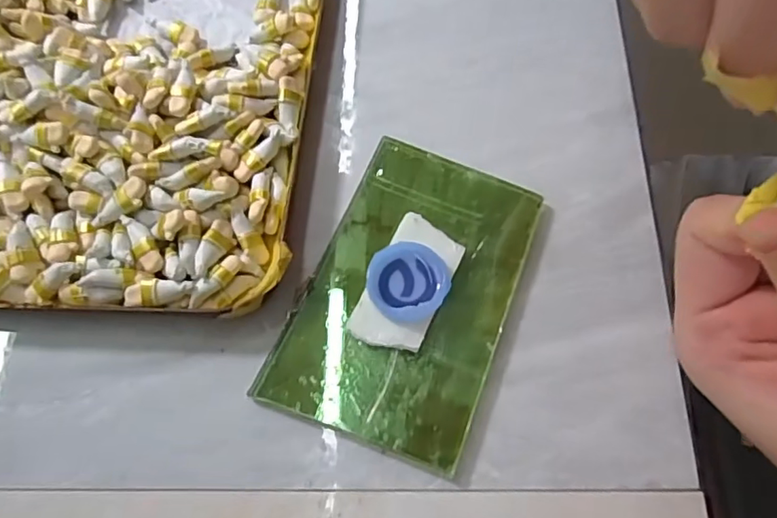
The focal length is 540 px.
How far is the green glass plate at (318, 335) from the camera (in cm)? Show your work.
Endpoints: (464, 165), (354, 439)
Real span ~ 10.0 cm
Span in pixels = sqrt((464 - 354)**2 + (439 - 165)**2) = 295 px
Distance = focal length * real span / span in pixels = 540 * 10.0 / 295 = 18.3 cm
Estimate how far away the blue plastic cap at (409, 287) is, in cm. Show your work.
Endpoints: (365, 282), (451, 282)
Real span ~ 2.9 cm
Span in pixels = 451 - 365 = 86 px
Distance = focal length * real span / span in pixels = 540 * 2.9 / 86 = 18.2 cm
